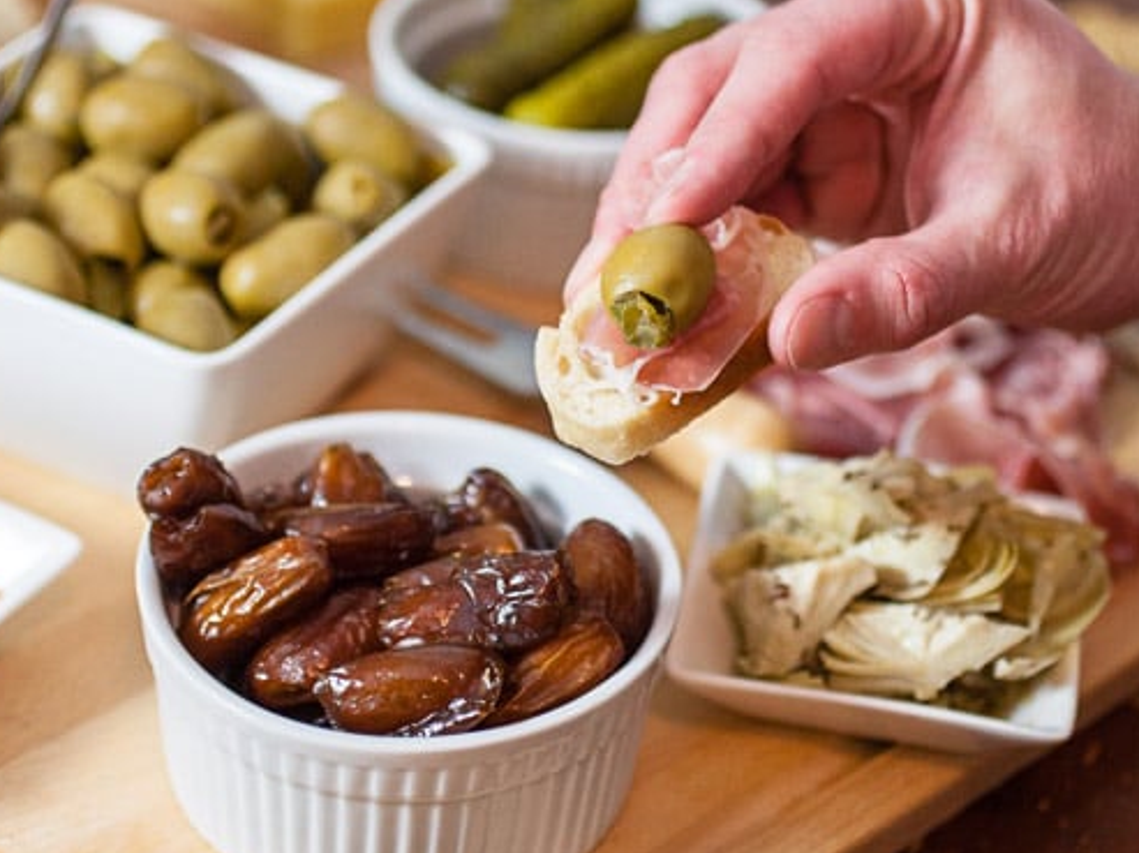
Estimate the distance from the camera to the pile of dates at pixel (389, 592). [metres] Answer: 0.70 metres
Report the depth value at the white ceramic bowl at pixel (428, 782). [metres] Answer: 0.68 metres
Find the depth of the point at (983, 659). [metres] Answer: 0.74 metres
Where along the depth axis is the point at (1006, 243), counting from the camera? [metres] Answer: 0.75 metres
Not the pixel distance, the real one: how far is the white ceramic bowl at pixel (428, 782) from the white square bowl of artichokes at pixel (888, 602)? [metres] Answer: 0.12 metres
